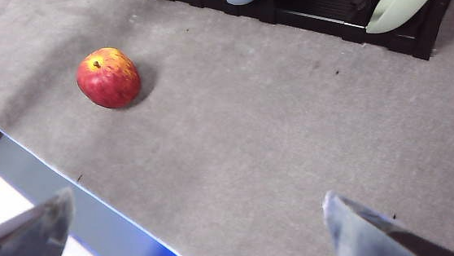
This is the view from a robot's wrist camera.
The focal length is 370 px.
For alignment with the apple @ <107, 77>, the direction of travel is left.
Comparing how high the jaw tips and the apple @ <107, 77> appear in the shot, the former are lower.
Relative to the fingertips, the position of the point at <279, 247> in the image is lower.
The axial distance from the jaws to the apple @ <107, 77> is 31.8 cm.
